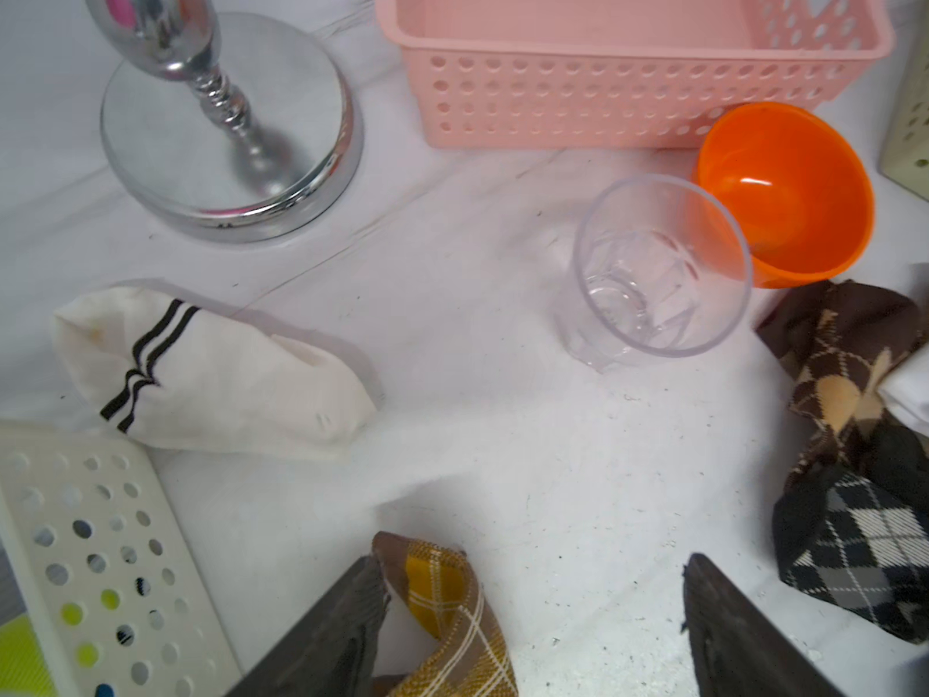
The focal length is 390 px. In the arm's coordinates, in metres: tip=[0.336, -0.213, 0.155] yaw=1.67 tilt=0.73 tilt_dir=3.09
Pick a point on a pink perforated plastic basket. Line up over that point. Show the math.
Pink perforated plastic basket: pixel (528, 74)
Spot straight below the gripper: (486, 504)
Error right in the image ≈ 0.016 m
Error up in the image ≈ 0.219 m
Image right, in the arm's axes = (cos(yaw), sin(yaw)) = (cos(1.67), sin(1.67)) = (-0.099, 0.995)
Image up, in the arm's axes = (-sin(yaw), cos(yaw)) = (-0.995, -0.099)
Move = error right × image right + error up × image up = 0.016 × (-0.099, 0.995) + 0.219 × (-0.995, -0.099) = (-0.219, -0.006) m
New position = tip + move = (0.336, -0.213) + (-0.219, -0.006) = (0.117, -0.219) m
Distance to move = √((-0.219)² + (-0.006)²) = 0.219 m
Already lined up (within 0.02 m)? 0.219 ≥ 0.02, so no
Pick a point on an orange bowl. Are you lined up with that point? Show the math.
Orange bowl: pixel (780, 168)
Spot straight below the gripper: (486, 504)
Error right in the image ≈ 0.190 m
Error up in the image ≈ 0.199 m
Image right, in the arm's axes = (cos(yaw), sin(yaw)) = (cos(1.67), sin(1.67)) = (-0.099, 0.995)
Image up, in the arm's axes = (-sin(yaw), cos(yaw)) = (-0.995, -0.099)
Move = error right × image right + error up × image up = 0.190 × (-0.099, 0.995) + 0.199 × (-0.995, -0.099) = (-0.217, 0.169) m
New position = tip + move = (0.336, -0.213) + (-0.217, 0.169) = (0.119, -0.044) m
Distance to move = √((-0.217)² + 0.169²) = 0.275 m
Lined up (within 0.02 m)? 0.275 ≥ 0.02, so no
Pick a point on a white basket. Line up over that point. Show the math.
White basket: pixel (94, 545)
Spot straight below the gripper: (486, 504)
Error right in the image ≈ -0.165 m
Error up in the image ≈ -0.008 m
Image right, in the arm's axes = (cos(yaw), sin(yaw)) = (cos(1.67), sin(1.67)) = (-0.099, 0.995)
Image up, in the arm's axes = (-sin(yaw), cos(yaw)) = (-0.995, -0.099)
Move = error right × image right + error up × image up = -0.165 × (-0.099, 0.995) + (-0.008) × (-0.995, -0.099) = (0.024, -0.163) m
New position = tip + move = (0.336, -0.213) + (0.024, -0.163) = (0.360, -0.376) m
Distance to move = √(0.024² + (-0.163)²) = 0.165 m
Already lined up (within 0.02 m)? 0.165 ≥ 0.02, so no
